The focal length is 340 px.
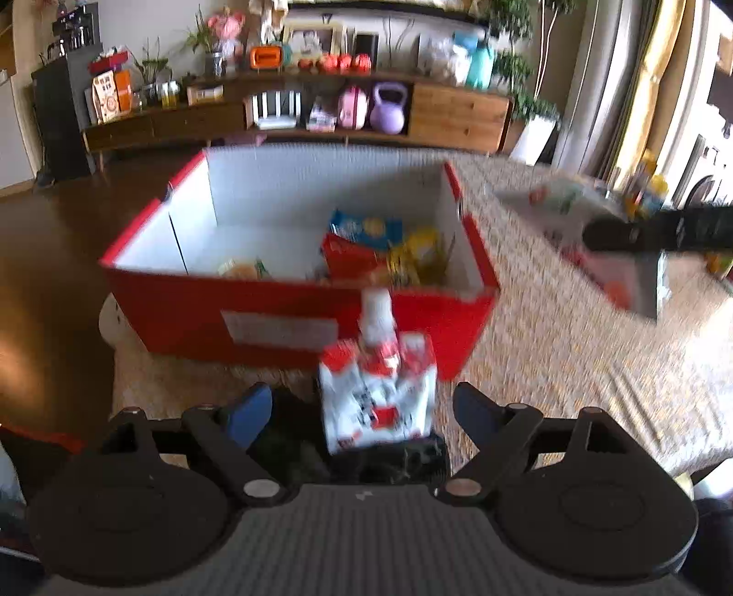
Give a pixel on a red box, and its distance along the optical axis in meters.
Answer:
[193,317], 0.229 meters

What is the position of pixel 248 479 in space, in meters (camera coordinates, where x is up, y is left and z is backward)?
(-0.035, 0.023, -0.061)

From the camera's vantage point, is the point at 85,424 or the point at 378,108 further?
the point at 378,108

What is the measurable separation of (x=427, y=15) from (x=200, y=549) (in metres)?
2.04

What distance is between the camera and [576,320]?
13.55 inches

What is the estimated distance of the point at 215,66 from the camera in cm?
139.5

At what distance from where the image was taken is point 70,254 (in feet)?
3.77

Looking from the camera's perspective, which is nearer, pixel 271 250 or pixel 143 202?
pixel 271 250

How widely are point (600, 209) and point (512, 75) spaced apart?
1.86 metres

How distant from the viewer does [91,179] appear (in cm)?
162.8

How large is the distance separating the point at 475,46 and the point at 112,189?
2173 millimetres

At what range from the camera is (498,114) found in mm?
1475

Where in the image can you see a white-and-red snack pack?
(376, 394)

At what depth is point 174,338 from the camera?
255 millimetres

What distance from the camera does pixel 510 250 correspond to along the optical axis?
0.43 m

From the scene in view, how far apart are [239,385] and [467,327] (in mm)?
186

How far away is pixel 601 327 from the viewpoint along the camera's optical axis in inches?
13.37

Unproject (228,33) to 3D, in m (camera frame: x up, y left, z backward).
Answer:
(1.505, 0.745, -1.338)

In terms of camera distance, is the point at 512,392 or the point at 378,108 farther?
the point at 378,108
